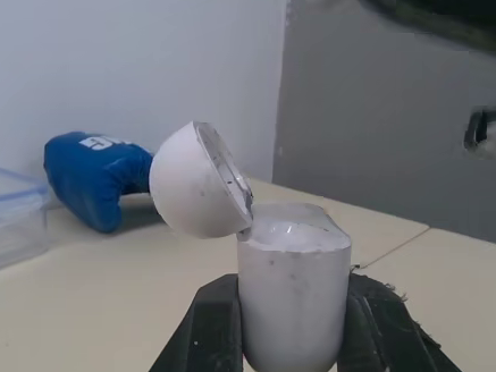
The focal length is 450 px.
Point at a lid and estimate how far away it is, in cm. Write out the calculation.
Location: (201, 193)
Edges: (169, 139), (225, 235)
Apparent span = √((225 - 169)² + (235 - 139)²) = 111 px
Actual span ≈ 1.9 cm
Distance = focal length · actual span / apparent span = 450 · 1.9 / 111 = 7.7 cm
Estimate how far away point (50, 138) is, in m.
0.547
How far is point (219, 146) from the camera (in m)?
0.078
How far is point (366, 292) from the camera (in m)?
0.081
